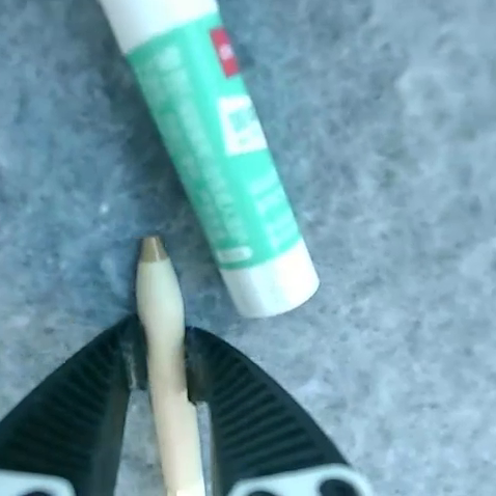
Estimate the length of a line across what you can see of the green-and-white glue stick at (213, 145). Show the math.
Physical span ≈ 1.9 cm
Edge pixels: (174, 163), (260, 124)
Span in pixels = √((260 - 174)² + (163 - 124)²) = 94 px
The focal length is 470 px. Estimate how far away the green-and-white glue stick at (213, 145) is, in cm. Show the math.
Distance from the camera = focal length · physical span / span in pixels = 470 · 1.9 / 94 = 9.5 cm
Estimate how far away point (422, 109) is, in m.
0.106
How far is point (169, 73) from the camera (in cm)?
8.7
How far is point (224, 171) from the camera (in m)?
0.092
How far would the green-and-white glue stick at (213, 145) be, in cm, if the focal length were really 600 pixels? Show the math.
Distance from the camera = focal length · physical span / span in pixels = 600 · 1.9 / 94 = 12.1 cm
